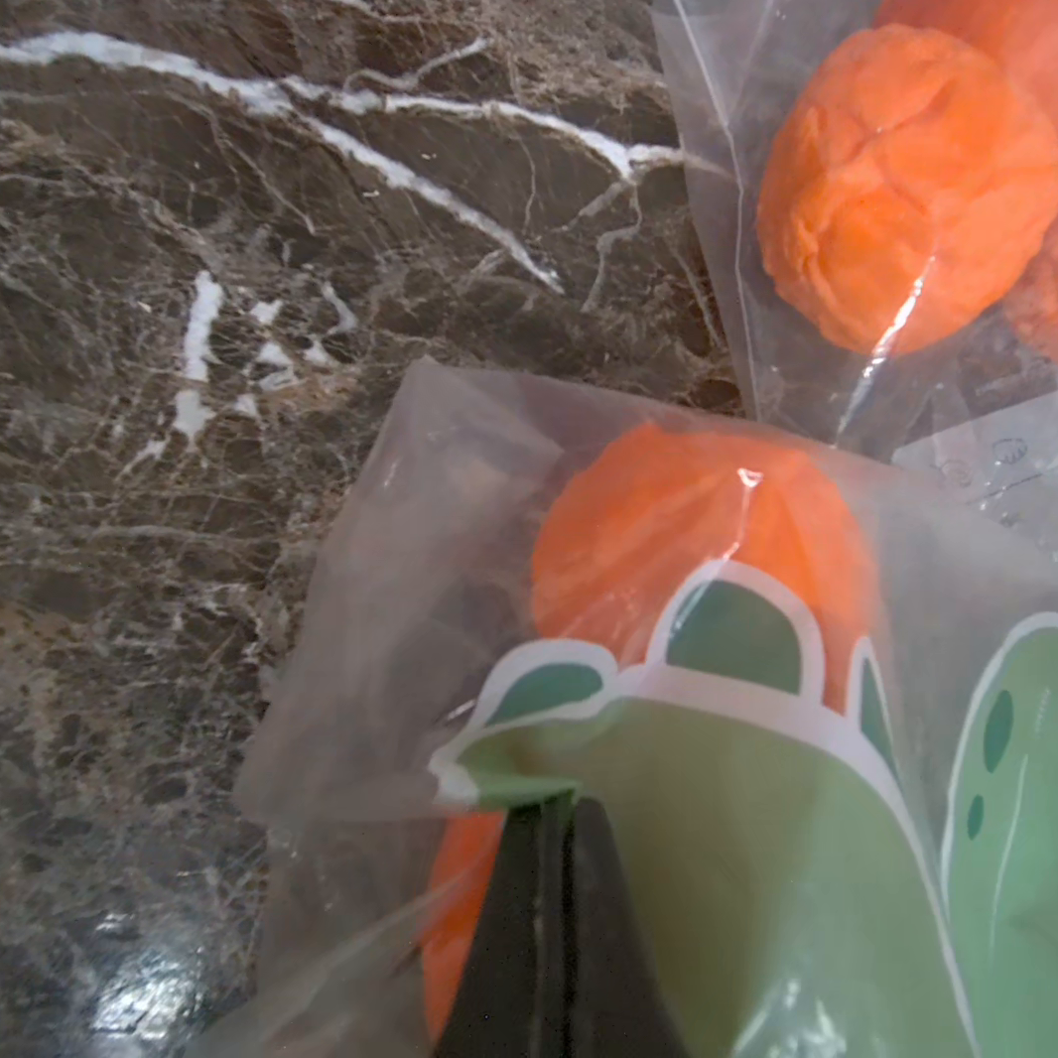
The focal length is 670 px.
If this photo were rotated a quarter turn anticlockwise, which part would the marble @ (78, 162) end up in, top or bottom?
bottom
Suppose this photo were printed on window glass so it reads correctly from indoors. Seen from outdoors, is the orange @ (912, 175) to the right or left of the marble?
left
If this photo were placed immediately to the right of another photo, would the orange @ (912, 175) be closer to the join than to this photo's outer edge?
no
